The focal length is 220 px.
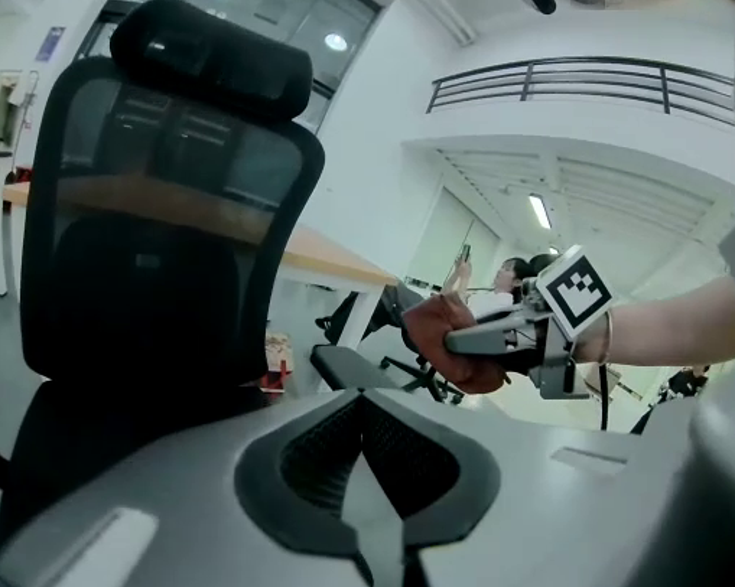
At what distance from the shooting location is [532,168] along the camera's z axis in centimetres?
226.6

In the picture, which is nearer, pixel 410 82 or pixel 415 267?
pixel 410 82

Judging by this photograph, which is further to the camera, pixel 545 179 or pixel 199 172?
pixel 545 179

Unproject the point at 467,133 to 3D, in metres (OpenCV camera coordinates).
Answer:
(1.162, -1.825, 2.035)

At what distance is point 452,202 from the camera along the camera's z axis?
3860 millimetres

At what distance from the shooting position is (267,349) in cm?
100.3

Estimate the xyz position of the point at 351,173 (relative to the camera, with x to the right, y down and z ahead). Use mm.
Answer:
(-205, -1603, 2676)

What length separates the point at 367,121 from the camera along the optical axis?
243.9cm

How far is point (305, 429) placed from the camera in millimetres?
71

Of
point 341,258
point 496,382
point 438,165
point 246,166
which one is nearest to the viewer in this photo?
point 496,382

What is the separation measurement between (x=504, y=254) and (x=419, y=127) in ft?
13.495

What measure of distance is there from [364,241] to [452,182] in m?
2.090

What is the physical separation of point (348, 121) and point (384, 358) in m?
2.809

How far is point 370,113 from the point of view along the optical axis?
2.393 meters

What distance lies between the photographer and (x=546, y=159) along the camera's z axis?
5.946ft

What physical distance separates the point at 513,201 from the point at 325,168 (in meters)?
3.468

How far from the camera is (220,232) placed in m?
0.303

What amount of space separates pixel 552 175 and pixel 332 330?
10.219 feet

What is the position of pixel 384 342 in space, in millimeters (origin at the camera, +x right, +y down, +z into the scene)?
(151, 427, 1874)

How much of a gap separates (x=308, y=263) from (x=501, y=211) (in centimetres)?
524.4

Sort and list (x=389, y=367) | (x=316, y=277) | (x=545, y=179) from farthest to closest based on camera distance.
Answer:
(x=545, y=179), (x=389, y=367), (x=316, y=277)

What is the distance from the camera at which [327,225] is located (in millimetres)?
2823

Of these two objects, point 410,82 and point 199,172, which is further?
point 410,82
